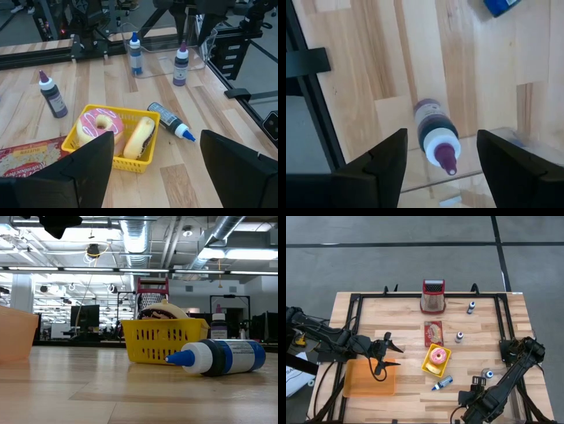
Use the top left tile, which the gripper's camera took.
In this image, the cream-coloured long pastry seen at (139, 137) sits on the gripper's left.
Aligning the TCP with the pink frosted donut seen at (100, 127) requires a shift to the left.
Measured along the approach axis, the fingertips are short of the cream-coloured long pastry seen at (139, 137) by 7 inches.
